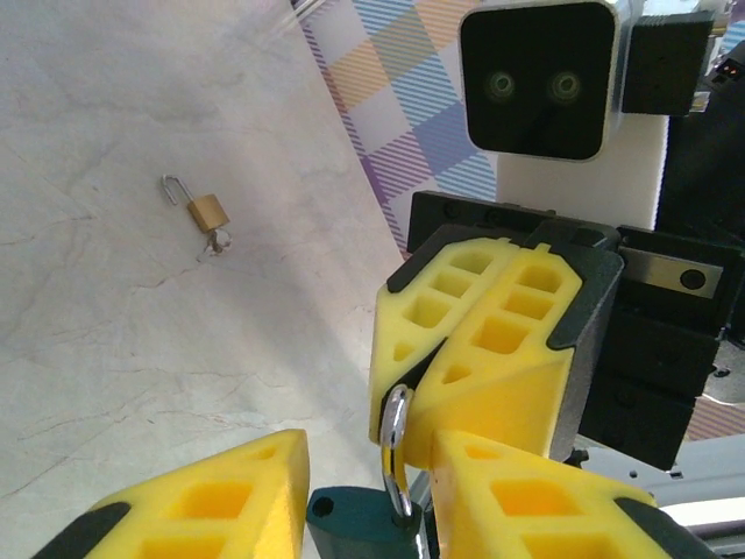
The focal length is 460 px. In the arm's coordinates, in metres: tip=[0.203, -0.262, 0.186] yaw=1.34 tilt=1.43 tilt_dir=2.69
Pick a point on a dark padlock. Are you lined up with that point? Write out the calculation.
Dark padlock: pixel (353, 521)
Going straight down, the gripper lands at: (369, 454)
Gap right in the picture ≈ 0.006 m (as if seen from straight overhead; perspective puts the point's pixel left of the landing spot)
Gap up in the picture ≈ -0.010 m
Picture right, in the arm's axes = (cos(yaw), sin(yaw)) = (cos(1.34), sin(1.34)) = (0.229, 0.973)
Picture up, in the arm's axes = (-sin(yaw), cos(yaw)) = (-0.973, 0.229)
Move = gap right · picture right + gap up · picture up = 0.006 · (0.229, 0.973) + (-0.010) · (-0.973, 0.229) = (0.011, 0.004) m
Target = tip + move = (0.203, -0.262) + (0.011, 0.004) = (0.214, -0.258) m
Length of the move = √(0.011² + 0.004²) = 0.012 m
Lined up (within 0.02 m)? 0.012 < 0.02, so yes
